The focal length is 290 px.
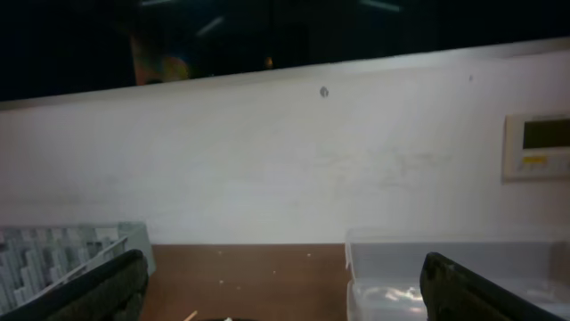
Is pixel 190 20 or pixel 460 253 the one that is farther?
pixel 190 20

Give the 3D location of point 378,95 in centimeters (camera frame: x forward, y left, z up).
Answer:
(58.1, -19.2, 12.9)

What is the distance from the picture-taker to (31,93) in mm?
700

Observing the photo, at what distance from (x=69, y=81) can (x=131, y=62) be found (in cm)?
17.2

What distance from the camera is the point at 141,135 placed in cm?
67.2

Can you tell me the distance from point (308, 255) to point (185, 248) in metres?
0.299

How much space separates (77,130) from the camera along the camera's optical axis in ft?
2.281

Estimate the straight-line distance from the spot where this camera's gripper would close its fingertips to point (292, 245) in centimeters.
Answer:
58.6

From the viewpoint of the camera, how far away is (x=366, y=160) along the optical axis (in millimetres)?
608

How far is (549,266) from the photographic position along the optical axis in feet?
1.621

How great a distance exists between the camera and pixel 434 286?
87 mm

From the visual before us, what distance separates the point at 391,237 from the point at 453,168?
0.192 metres

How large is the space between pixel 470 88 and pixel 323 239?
1.400 feet

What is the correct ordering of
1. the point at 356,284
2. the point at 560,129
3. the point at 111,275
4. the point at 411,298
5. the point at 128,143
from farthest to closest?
the point at 128,143 > the point at 560,129 > the point at 356,284 > the point at 411,298 > the point at 111,275

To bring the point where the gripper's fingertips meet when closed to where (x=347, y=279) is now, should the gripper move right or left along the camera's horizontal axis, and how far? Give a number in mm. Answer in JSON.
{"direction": "right", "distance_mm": 116}

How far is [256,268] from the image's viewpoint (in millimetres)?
574

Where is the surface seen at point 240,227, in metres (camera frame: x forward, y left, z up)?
(0.676, 0.099, -0.159)

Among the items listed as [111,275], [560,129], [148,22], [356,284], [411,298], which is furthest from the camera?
[148,22]

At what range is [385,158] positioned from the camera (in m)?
0.600

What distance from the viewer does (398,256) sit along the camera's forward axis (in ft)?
1.862

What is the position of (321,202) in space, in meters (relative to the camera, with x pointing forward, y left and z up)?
(0.638, -0.087, -0.095)

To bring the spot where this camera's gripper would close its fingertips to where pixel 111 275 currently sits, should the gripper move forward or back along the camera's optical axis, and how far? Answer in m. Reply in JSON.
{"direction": "back", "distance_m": 0.018}

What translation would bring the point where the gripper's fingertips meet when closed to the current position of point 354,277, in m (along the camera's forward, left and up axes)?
(0.405, -0.124, -0.170)

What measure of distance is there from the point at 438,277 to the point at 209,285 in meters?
0.520

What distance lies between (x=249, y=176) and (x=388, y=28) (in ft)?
1.359

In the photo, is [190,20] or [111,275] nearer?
[111,275]

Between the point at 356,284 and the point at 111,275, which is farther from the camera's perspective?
the point at 356,284
